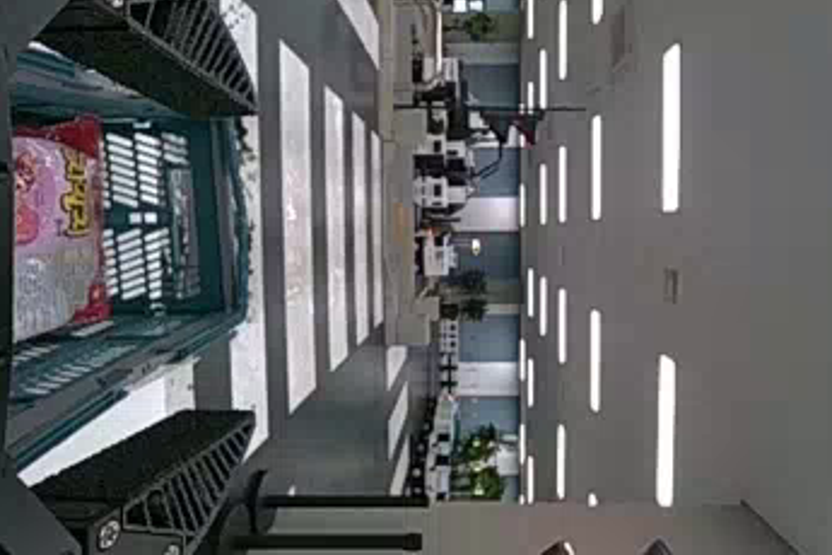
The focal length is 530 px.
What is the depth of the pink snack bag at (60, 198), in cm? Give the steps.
Physical span ≈ 16.2 cm
Edge pixels: (60, 127), (62, 324)
Span in the image = √((62 - 60)² + (324 - 127)²) = 197 px
Distance = focal length × physical span / span in the image = 530 × 16.2 / 197 = 43.6 cm
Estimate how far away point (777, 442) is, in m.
2.670
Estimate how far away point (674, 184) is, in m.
4.022
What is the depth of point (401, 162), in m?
7.303
